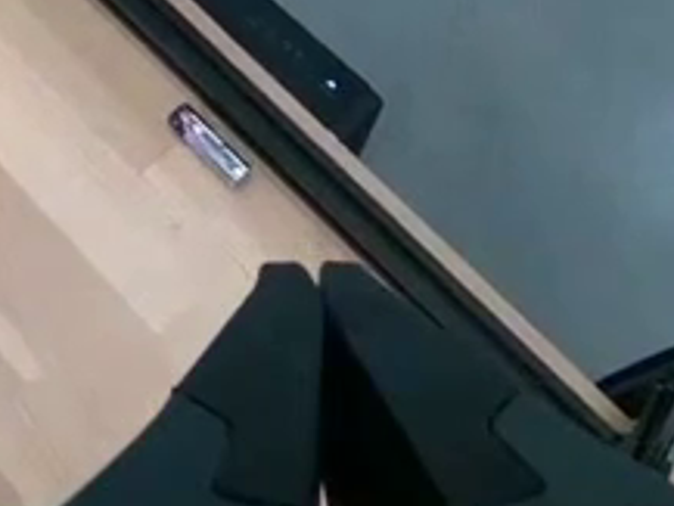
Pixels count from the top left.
How far does the surface at x=489, y=135 lie from the point of view of this shot? No need to be exact. 5 ft
Order the surface at x=63, y=237 and the surface at x=566, y=169 by distance to the camera: which is closest? The surface at x=63, y=237
Work out how far the surface at x=660, y=284 is from the camera's viewpoint. No need to be exact. 5 ft
Which one's nearer, the surface at x=545, y=243 or the surface at x=26, y=94? The surface at x=26, y=94
Distance, the surface at x=660, y=284 to the surface at x=63, y=237? No need to be exact. 4 ft
